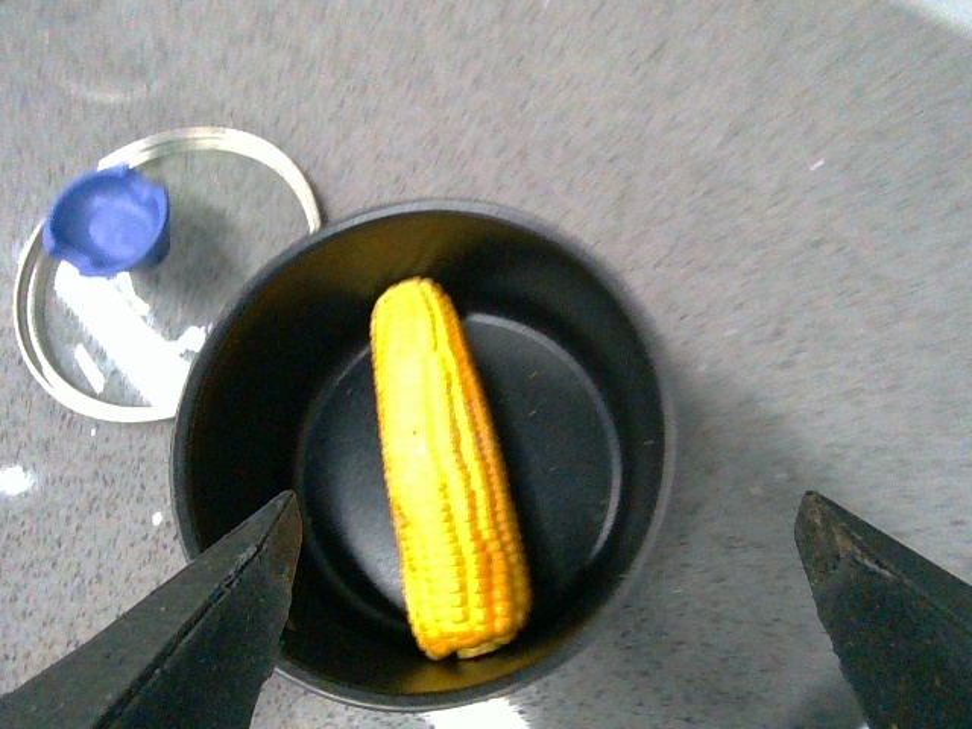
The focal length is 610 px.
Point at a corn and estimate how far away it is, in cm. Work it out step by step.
Pixel: (457, 532)
Endpoints: (386, 476), (502, 457)
Apparent size = √((502 − 386)² + (476 − 457)²) = 118 px
Actual size ≈ 4.5 cm
Depth = focal length × actual size ÷ apparent size = 610 × 4.5 ÷ 118 = 23.3 cm
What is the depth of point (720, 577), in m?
0.252
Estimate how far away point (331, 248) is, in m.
0.228
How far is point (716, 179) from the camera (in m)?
0.309
